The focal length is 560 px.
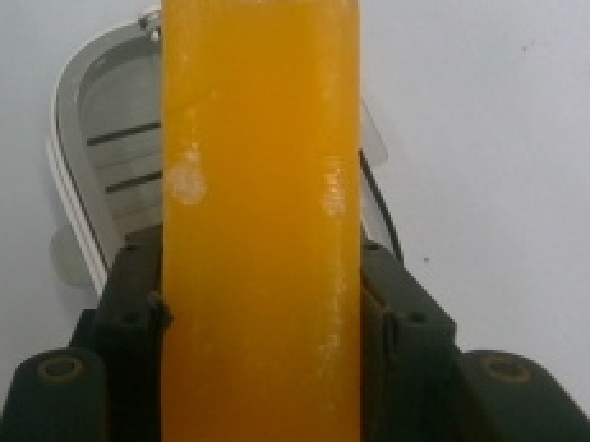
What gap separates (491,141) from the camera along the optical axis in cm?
24.3

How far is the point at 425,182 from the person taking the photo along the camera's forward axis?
0.235 metres

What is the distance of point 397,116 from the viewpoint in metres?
0.236

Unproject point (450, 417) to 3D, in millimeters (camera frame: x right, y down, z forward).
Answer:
(19, 25, 74)

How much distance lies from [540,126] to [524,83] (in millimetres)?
19

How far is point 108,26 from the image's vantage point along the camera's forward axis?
21.6 cm

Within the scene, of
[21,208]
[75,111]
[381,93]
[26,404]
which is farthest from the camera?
[381,93]

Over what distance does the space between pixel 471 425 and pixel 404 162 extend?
0.174 m

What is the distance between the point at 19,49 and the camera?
0.680 feet

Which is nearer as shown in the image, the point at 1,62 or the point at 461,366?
the point at 461,366

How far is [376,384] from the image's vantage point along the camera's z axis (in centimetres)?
7.9

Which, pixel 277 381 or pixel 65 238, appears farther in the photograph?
pixel 65 238

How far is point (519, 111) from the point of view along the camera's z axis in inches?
9.76

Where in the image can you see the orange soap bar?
(261,259)

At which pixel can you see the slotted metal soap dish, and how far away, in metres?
(100,154), 0.167 metres

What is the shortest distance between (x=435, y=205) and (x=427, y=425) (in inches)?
6.42

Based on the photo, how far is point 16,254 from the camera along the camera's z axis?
196 millimetres

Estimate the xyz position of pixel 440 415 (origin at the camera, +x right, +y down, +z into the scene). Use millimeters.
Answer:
(19, 26, 77)
